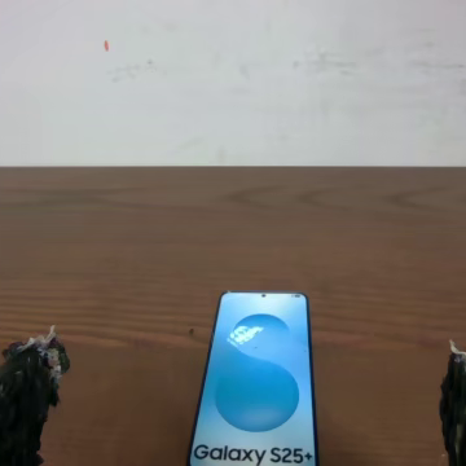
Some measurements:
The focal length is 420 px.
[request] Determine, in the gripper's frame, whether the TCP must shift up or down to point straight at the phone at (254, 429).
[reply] Down.
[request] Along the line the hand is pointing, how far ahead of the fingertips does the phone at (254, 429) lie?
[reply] 10.7 centimeters.
